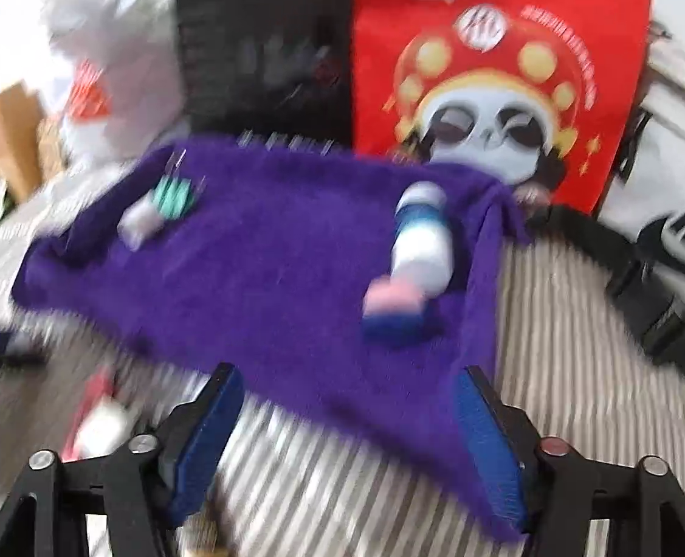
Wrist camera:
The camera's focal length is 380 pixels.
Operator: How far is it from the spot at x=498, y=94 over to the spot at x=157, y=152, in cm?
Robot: Around 32.5 centimeters.
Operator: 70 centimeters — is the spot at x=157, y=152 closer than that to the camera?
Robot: yes
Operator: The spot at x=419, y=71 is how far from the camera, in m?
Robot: About 0.255 meters.
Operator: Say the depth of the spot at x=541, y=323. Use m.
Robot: I'd say 0.220 meters.
